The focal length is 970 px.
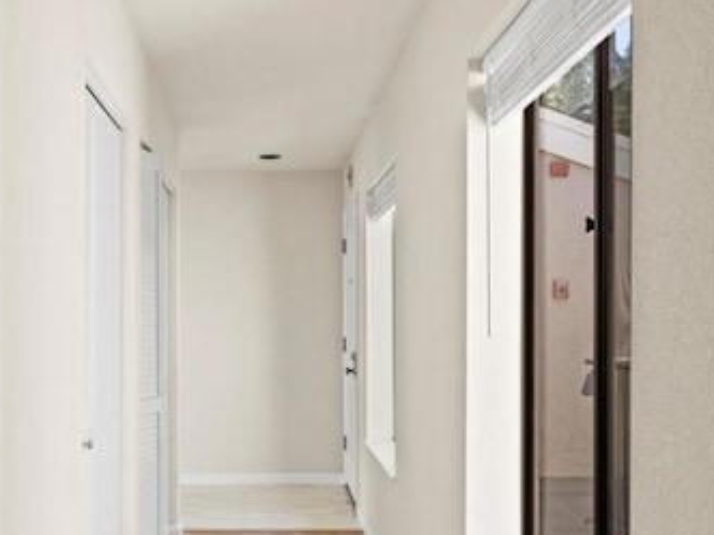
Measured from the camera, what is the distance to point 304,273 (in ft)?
25.9

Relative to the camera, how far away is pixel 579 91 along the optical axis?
98.0 inches

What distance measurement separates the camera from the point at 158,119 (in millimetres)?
4755

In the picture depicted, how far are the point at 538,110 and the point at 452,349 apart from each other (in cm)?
80

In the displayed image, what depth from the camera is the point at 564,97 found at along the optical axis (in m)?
2.61

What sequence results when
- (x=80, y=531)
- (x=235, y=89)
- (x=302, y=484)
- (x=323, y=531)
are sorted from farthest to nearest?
1. (x=302, y=484)
2. (x=323, y=531)
3. (x=235, y=89)
4. (x=80, y=531)

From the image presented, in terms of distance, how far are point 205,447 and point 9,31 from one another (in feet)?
20.1

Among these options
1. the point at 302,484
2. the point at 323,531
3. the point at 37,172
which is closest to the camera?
the point at 37,172

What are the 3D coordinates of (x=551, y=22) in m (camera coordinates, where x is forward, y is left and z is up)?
(2.26, -0.43, 0.54)

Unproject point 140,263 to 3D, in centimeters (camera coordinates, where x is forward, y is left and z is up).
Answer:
(417, 94, 2)

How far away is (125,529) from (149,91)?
76.7 inches

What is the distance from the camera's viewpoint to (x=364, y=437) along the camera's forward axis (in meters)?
6.18

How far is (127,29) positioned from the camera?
3.67 m

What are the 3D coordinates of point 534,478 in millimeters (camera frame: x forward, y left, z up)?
(2846, -506, -608)

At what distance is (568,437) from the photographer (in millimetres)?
2560

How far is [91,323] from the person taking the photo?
3.13 meters

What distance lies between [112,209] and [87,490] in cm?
117

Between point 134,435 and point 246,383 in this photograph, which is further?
point 246,383

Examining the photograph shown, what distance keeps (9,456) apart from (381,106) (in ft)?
11.8

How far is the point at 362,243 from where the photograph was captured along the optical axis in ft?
20.6

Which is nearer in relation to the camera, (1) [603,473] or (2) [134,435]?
(1) [603,473]

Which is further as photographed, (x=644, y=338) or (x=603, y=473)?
(x=603, y=473)

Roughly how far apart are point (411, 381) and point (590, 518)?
69.2 inches
